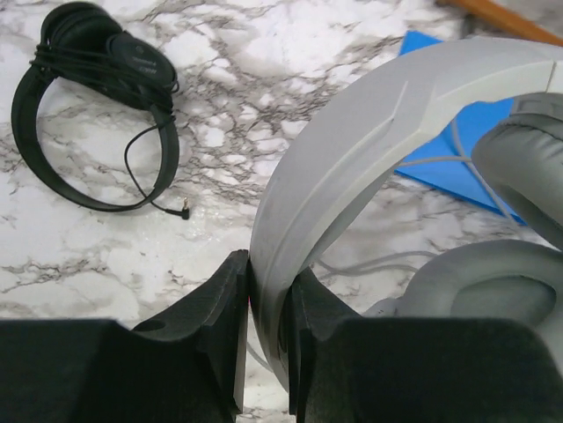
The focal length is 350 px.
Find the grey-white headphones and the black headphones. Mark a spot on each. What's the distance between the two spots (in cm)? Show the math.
Grey-white headphones: pixel (401, 105), depth ≈ 9.4 cm
Black headphones: pixel (84, 48), depth ≈ 29.9 cm
Difference across the image ≈ 23.7 cm
Depth difference = 29.9 - 9.4 = 20.5 cm
Distance = √(difference across the image² + depth difference²) = √(23.7² + 20.5²) = 31.3 cm
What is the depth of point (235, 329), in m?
0.09
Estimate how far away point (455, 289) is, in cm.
19.9
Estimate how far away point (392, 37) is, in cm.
38.2
